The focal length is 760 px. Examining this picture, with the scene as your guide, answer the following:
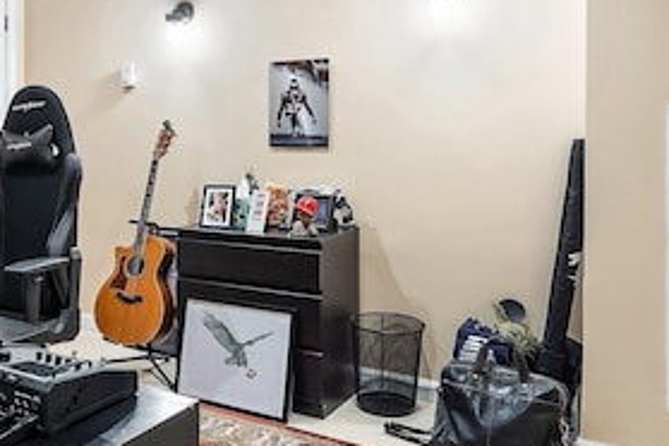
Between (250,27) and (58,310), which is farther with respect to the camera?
(250,27)

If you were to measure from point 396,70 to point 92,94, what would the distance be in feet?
6.60

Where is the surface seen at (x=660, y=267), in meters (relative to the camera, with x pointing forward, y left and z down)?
(3.00, -1.10, 0.14)

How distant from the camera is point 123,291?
12.5 feet

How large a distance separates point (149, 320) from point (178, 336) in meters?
0.18

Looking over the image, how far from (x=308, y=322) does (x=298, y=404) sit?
0.37 meters

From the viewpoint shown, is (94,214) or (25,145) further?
(94,214)

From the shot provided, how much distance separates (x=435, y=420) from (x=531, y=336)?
51cm

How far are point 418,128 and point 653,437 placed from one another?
1.52 meters

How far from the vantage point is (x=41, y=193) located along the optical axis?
2.70 metres

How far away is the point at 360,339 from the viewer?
3778mm

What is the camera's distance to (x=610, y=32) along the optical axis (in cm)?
299

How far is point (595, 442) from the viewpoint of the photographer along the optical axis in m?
3.14

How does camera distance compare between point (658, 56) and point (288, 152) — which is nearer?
point (658, 56)

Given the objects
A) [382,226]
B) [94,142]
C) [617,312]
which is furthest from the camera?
[94,142]

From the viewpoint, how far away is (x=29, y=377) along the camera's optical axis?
1.25m

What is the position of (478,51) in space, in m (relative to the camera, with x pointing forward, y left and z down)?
(3.53, -0.61, -0.77)

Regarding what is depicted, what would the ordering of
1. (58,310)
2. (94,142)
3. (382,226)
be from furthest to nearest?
1. (94,142)
2. (382,226)
3. (58,310)

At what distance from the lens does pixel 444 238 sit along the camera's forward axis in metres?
3.66

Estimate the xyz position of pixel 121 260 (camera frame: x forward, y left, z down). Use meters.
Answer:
(3.85, 1.12, 0.20)

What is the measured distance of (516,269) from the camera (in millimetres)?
3549

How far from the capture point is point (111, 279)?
3875 millimetres

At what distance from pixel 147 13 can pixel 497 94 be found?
2065mm
